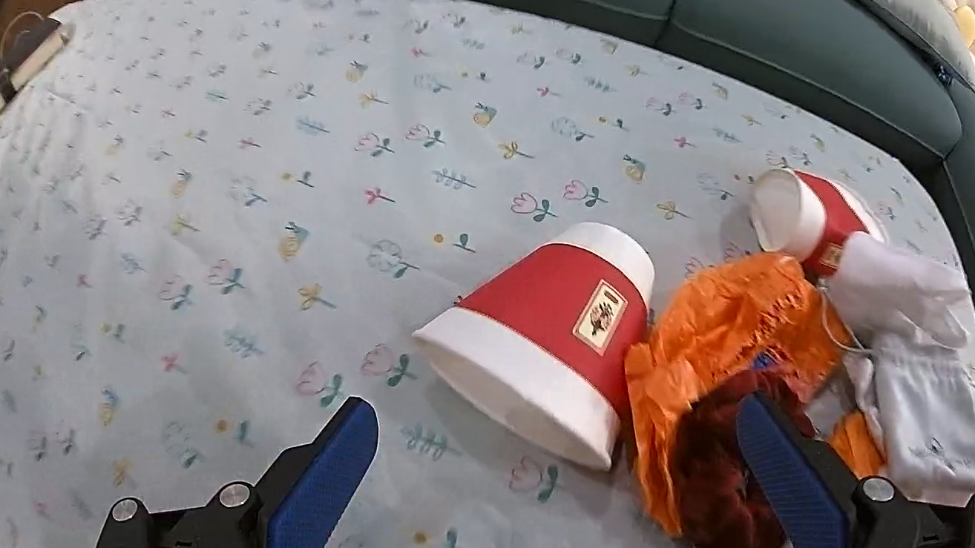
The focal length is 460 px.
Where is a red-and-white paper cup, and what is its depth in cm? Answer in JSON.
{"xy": [533, 346], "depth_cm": 15.8}
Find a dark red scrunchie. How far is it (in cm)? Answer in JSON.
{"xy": [727, 517], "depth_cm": 14.8}
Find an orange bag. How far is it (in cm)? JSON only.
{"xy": [731, 313], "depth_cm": 20.1}
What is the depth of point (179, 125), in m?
0.22
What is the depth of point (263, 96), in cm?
24.4
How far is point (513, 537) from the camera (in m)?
0.16
